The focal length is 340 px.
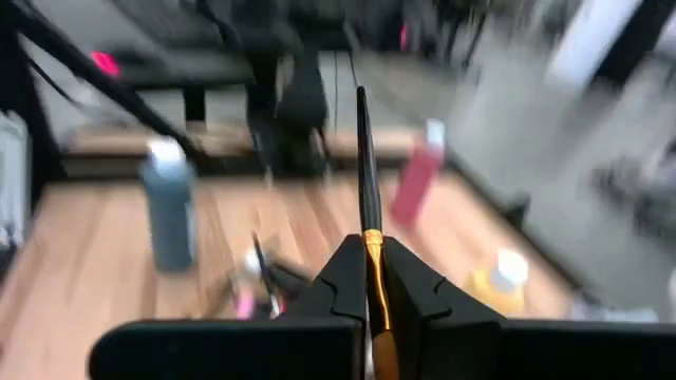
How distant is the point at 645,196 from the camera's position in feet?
8.83

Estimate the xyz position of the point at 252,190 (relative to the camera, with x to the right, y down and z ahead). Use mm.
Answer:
(-140, -1, 567)

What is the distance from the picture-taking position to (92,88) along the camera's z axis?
0.43 meters

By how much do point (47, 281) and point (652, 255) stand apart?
9.707 feet

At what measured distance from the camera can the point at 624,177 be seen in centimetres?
301.8

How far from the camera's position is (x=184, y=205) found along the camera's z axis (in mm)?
356

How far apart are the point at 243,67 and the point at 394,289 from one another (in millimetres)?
843

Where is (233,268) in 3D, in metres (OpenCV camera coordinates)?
(-0.132, 0.098, 0.435)

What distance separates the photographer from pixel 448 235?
1.904ft

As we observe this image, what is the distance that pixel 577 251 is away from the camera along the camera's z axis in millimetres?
2092

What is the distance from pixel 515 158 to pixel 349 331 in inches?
127.60

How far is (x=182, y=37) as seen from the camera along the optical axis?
2.733 feet

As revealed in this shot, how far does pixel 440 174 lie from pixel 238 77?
1.663 feet

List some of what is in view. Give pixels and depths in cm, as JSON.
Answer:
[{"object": "orange ferrule", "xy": [374, 246], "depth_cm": 9.6}]

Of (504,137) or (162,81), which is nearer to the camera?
(162,81)

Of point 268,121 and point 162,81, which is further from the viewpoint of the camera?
point 162,81

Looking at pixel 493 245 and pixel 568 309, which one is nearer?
pixel 568 309

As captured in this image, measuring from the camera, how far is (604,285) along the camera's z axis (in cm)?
189.7
